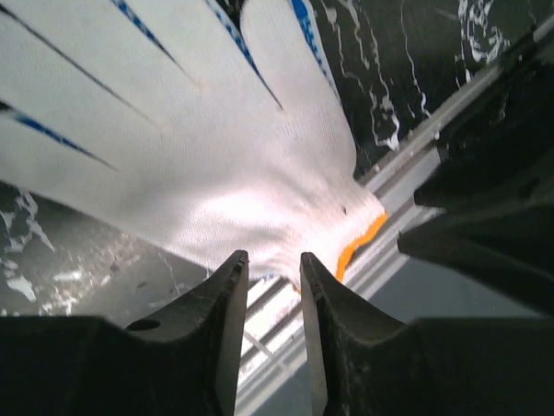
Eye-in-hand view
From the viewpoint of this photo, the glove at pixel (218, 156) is 188 mm away.
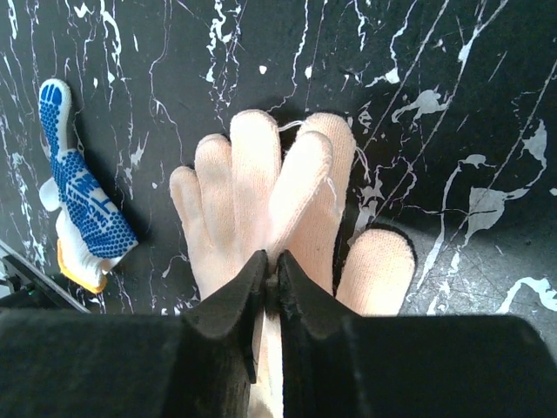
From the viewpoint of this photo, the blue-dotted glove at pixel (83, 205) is 281 mm away.
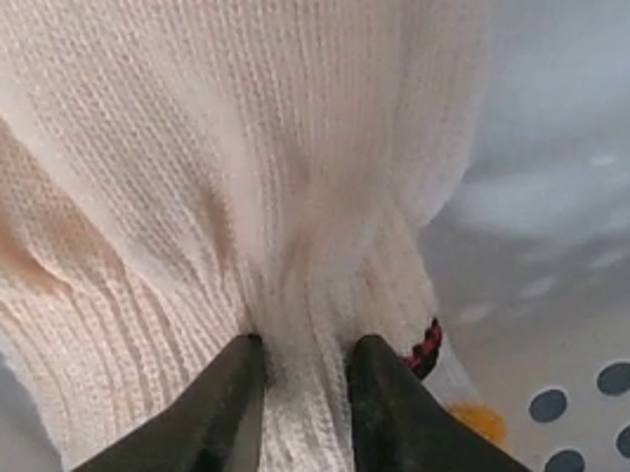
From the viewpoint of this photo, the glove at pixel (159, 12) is 122 mm away.
